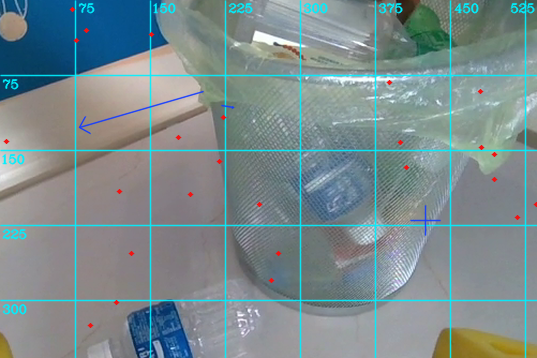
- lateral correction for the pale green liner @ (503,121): Right.
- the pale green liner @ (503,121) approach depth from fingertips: 0.198 m.
